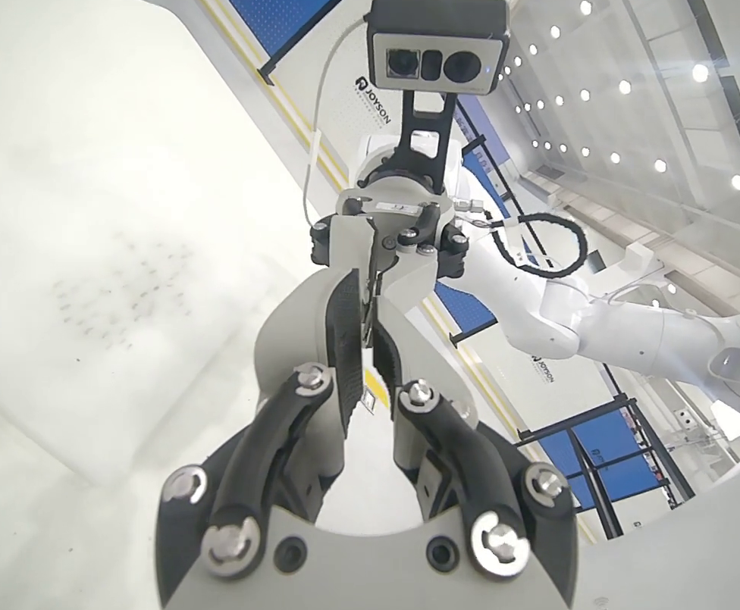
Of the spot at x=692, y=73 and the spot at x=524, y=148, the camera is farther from the spot at x=524, y=148.
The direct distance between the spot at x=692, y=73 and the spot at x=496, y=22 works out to 22.2 feet.
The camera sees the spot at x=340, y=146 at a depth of 10.0 feet.
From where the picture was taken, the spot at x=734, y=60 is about 12.6 feet away.
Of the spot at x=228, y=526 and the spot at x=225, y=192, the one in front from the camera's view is the spot at x=228, y=526.
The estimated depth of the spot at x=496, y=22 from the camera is 0.5 feet.
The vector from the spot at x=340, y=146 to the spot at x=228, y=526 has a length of 10.8 feet.
